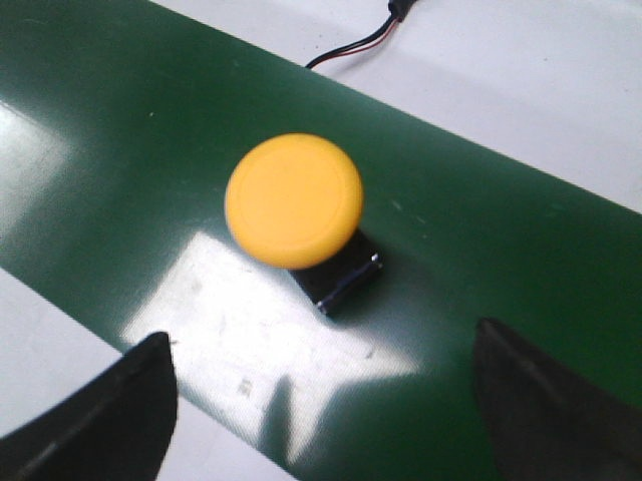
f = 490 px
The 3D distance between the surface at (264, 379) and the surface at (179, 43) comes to 168 millimeters.
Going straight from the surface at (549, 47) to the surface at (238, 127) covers 198 millimeters.
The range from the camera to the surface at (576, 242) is 191 millimeters.
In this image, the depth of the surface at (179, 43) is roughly 247 millimeters.
